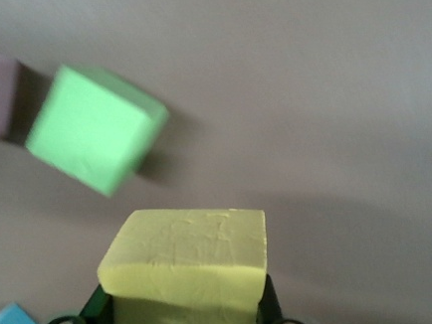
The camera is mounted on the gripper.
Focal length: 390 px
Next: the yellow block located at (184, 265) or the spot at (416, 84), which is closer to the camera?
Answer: The yellow block located at (184, 265).
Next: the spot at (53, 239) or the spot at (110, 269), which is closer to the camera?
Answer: The spot at (110, 269).
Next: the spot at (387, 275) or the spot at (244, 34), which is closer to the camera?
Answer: The spot at (244, 34).
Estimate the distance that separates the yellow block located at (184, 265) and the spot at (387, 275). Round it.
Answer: Around 24 cm.
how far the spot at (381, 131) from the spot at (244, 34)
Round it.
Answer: Around 12 cm.
